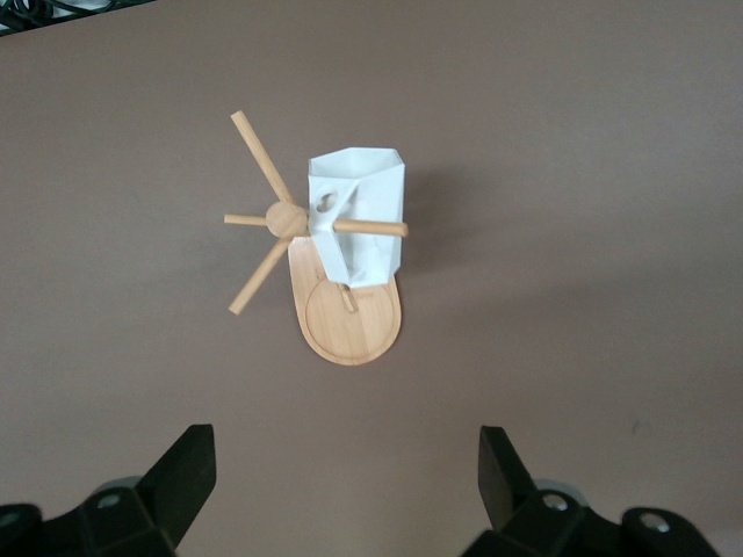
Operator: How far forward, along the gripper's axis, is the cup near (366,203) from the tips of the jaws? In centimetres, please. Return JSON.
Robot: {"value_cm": 18.3}
